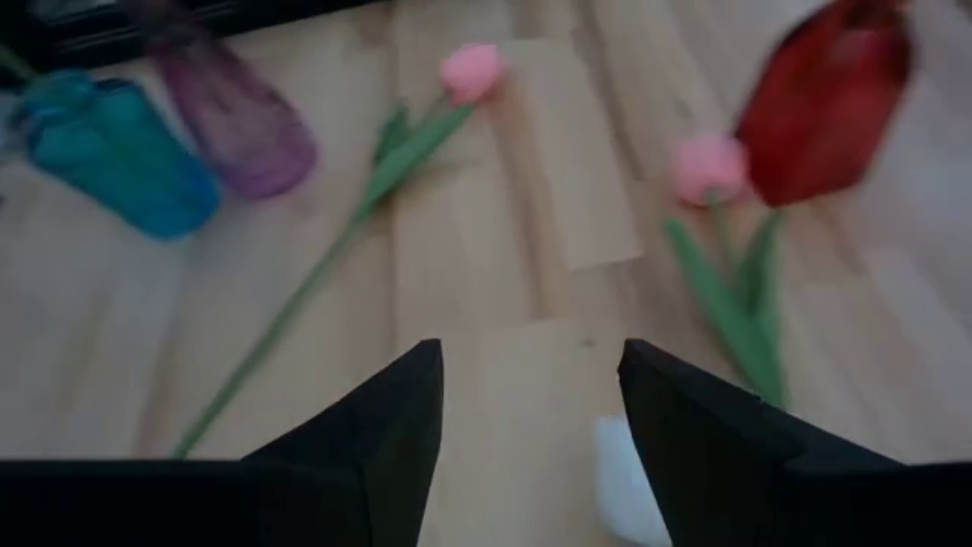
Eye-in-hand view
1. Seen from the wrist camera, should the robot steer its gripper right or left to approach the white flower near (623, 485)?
right
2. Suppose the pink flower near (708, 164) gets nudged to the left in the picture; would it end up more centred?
yes
